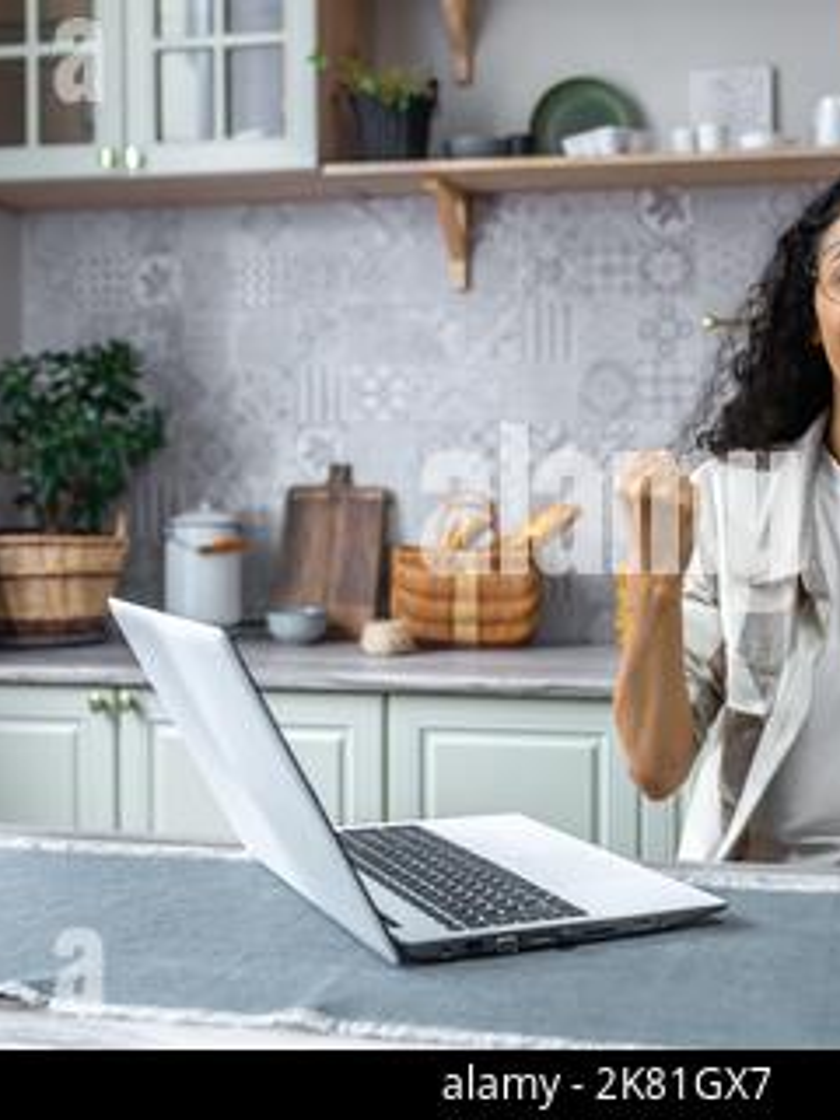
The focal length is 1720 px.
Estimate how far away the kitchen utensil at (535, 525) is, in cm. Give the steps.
Edge pixels: (505, 549), (575, 503)
True size ≈ 15.9 cm
Size in pixels = sqrt((575 - 505)^2 + (549 - 503)^2) = 84 px
Distance from the camera = focal length * true size / size in pixels = 1720 * 15.9 / 84 = 325.6 cm
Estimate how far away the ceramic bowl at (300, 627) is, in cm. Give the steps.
Edge pixels: (266, 628), (328, 623)
True size ≈ 11.6 cm
Size in pixels = sqrt((328 - 266)^2 + (628 - 623)^2) = 62 px
Distance from the camera = focal length * true size / size in pixels = 1720 * 11.6 / 62 = 321.8 cm
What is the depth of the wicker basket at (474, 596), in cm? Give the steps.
Edge pixels: (388, 592), (539, 612)
True size ≈ 28.0 cm
Size in pixels = sqrt((539 - 388)^2 + (612 - 592)^2) = 152 px
Distance from the camera = focal length * true size / size in pixels = 1720 * 28.0 / 152 = 316.8 cm
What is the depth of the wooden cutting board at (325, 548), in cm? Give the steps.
Edge pixels: (350, 464), (330, 628)
True size ≈ 32.6 cm
Size in pixels = sqrt((350 - 330)^2 + (628 - 464)^2) = 165 px
Distance from the camera = focal length * true size / size in pixels = 1720 * 32.6 / 165 = 339.8 cm
